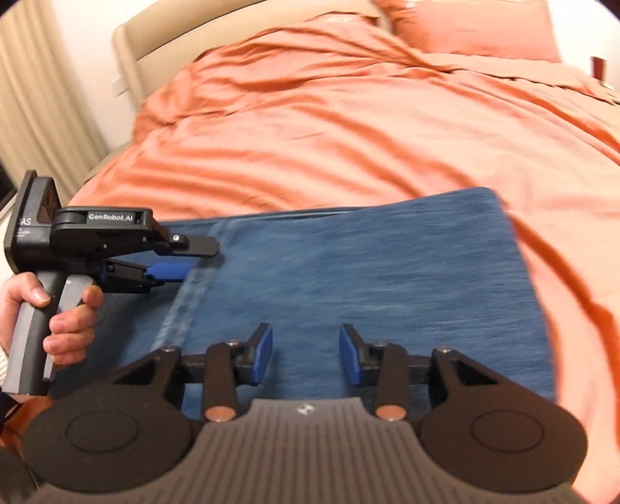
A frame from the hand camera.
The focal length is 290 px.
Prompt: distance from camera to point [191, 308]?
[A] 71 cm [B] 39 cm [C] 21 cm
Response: [C]

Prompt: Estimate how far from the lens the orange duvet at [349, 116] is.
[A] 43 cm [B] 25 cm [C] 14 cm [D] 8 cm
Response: [A]

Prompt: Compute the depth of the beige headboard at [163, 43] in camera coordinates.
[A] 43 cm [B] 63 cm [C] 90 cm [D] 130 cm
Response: [C]

